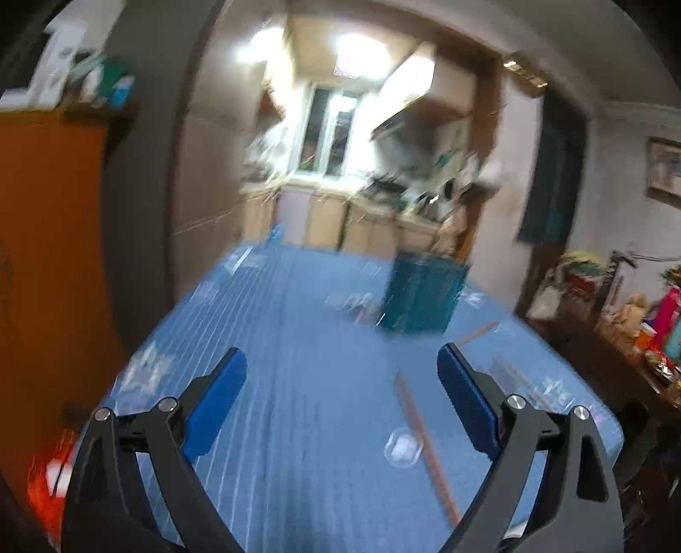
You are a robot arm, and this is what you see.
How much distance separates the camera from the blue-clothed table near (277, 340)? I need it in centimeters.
about 36.2 centimeters

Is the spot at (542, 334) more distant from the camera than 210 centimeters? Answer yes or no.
no

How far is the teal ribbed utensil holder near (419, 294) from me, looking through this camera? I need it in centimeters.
about 40.8 centimeters

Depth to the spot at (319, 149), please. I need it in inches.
about 126.8 inches

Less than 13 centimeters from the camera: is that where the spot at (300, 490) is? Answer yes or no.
no

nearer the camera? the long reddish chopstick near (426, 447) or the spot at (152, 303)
the long reddish chopstick near (426, 447)

